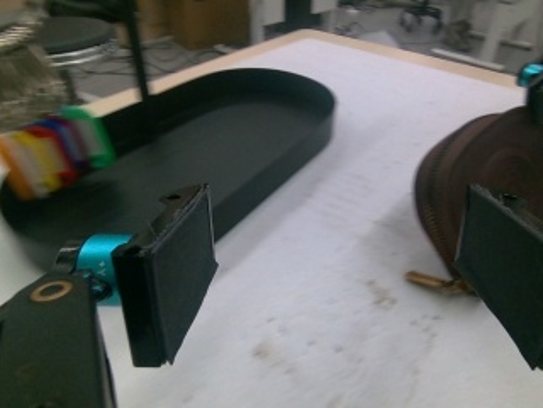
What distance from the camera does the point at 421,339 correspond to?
0.190m

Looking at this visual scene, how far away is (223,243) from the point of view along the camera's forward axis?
24.7 cm

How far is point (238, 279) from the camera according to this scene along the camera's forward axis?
0.224m

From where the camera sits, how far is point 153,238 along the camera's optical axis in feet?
0.252

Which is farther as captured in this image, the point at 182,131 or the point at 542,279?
the point at 182,131

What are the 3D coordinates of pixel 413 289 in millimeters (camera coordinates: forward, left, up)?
(215, -85, -52)

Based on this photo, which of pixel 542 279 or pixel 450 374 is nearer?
pixel 542 279

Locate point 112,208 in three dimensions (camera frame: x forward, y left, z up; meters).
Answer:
(0.276, 0.113, -0.003)

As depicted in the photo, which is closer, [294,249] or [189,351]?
[189,351]

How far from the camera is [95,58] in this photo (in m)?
0.989

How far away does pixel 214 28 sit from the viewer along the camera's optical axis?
8.199ft

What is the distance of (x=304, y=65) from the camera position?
509mm

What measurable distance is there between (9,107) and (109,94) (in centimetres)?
187.2

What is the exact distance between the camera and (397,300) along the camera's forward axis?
0.209 metres

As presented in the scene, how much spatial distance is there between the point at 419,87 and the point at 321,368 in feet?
1.286

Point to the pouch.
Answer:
(487, 160)

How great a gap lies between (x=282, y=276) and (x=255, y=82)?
261mm

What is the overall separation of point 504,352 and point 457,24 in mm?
3146
